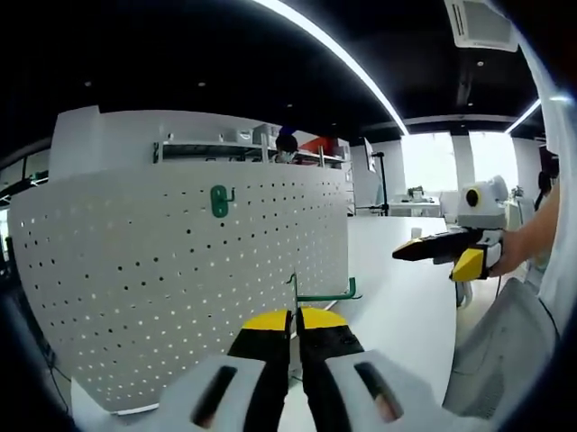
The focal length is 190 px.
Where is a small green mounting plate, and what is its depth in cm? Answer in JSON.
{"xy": [219, 202], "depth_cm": 25.3}
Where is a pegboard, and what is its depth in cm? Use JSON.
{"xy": [142, 283], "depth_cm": 17.3}
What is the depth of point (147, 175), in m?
0.176
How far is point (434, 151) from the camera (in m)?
4.063
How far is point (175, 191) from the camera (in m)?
0.206
